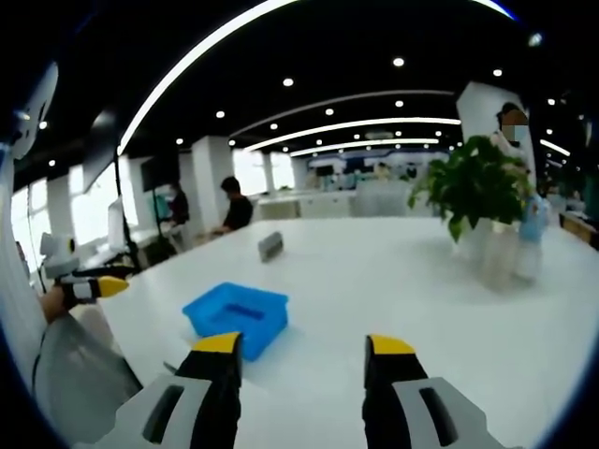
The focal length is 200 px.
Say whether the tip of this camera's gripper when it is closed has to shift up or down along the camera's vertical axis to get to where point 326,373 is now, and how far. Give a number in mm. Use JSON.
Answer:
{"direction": "down", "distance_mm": 116}

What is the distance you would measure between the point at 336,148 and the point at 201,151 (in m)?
3.547

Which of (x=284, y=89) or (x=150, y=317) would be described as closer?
(x=150, y=317)

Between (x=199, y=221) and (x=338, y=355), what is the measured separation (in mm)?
4770

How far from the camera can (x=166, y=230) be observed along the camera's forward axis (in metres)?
1.902

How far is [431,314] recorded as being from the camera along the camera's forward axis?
27.6cm

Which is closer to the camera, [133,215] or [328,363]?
[328,363]

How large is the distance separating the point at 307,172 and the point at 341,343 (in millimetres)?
5746

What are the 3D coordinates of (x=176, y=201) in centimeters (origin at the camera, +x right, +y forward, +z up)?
(-164.1, 218.9, 48.0)

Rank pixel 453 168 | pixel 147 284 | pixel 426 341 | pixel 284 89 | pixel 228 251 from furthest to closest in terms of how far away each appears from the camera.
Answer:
pixel 284 89 > pixel 228 251 > pixel 147 284 > pixel 453 168 > pixel 426 341

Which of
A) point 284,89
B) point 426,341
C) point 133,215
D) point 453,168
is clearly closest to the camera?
point 426,341

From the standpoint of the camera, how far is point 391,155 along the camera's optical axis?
4579 mm

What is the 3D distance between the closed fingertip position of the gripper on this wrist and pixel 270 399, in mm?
152

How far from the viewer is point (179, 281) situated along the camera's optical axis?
1.794ft

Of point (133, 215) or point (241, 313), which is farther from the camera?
point (133, 215)

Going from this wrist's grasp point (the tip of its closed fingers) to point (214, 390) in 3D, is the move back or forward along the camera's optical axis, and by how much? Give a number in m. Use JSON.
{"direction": "back", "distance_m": 0.075}

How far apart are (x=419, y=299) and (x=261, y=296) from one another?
0.998ft

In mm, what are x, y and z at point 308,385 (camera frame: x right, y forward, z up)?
(8, 199, -185)

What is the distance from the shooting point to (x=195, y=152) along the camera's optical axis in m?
3.500

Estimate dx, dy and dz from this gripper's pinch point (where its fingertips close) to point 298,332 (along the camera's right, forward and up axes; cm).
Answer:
(-1.1, 17.9, -9.5)

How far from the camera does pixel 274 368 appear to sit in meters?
0.232

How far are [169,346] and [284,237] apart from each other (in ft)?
2.282

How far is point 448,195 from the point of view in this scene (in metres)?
0.379

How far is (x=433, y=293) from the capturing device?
0.331 meters

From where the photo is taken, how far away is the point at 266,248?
625 mm

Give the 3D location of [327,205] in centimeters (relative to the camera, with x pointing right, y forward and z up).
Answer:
(35.7, 279.6, 47.1)

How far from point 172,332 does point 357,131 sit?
568.1 centimetres
